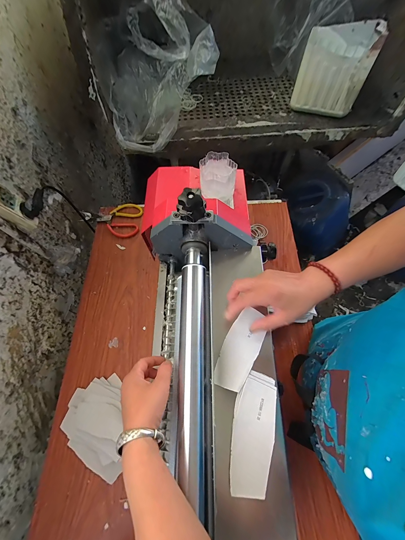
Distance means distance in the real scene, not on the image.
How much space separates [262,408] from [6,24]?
39.76 inches

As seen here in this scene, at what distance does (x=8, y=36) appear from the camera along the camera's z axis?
556mm

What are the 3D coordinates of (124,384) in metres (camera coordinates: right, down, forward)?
(-0.113, 0.165, 0.328)

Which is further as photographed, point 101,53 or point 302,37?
point 302,37

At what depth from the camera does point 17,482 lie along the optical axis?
20.21 inches

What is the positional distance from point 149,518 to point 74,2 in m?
0.98

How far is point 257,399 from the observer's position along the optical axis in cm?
33.8

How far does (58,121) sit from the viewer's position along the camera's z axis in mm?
742

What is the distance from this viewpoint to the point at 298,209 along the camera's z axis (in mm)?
1161

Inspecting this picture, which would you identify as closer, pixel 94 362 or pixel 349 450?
pixel 349 450

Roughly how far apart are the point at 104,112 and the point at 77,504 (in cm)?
94.7

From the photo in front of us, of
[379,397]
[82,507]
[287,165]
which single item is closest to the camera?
[379,397]

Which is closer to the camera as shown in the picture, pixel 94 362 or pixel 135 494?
pixel 135 494

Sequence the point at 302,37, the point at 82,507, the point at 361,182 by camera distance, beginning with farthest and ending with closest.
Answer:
the point at 361,182 → the point at 302,37 → the point at 82,507

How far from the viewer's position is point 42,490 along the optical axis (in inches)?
17.59

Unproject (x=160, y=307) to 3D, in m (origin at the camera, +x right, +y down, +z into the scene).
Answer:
(-0.085, 0.075, 0.458)

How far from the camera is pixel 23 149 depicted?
22.91 inches

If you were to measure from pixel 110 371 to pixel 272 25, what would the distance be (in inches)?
44.59

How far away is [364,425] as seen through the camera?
0.707ft

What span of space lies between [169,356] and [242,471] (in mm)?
188

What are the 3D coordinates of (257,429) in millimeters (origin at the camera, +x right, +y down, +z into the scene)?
(77, 226, 322)

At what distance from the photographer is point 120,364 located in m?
0.54

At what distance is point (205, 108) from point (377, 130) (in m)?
0.61
